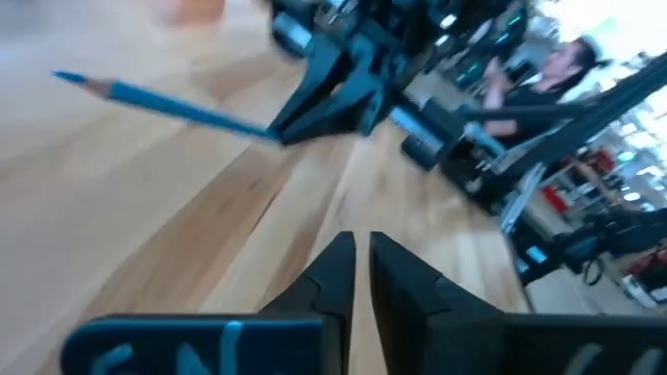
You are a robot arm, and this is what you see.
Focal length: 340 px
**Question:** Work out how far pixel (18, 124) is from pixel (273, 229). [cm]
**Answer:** 15.6

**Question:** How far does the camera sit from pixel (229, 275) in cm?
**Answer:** 20.2

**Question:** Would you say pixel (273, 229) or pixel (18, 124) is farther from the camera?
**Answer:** pixel (273, 229)

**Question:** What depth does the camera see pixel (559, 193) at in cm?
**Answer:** 534.0

